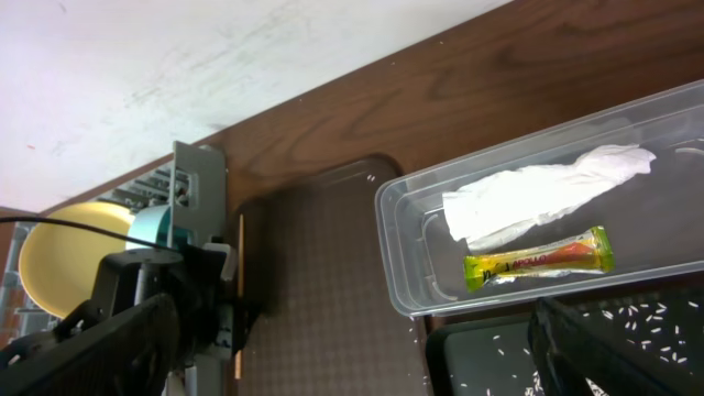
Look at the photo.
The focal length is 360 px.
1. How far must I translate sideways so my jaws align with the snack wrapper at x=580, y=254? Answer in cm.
right: 21.7 cm
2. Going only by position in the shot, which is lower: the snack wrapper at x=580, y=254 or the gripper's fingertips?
the gripper's fingertips
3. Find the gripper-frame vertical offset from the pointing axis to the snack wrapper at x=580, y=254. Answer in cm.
down: 11.7 cm
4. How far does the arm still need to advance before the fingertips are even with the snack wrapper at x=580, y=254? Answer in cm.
21.2 cm
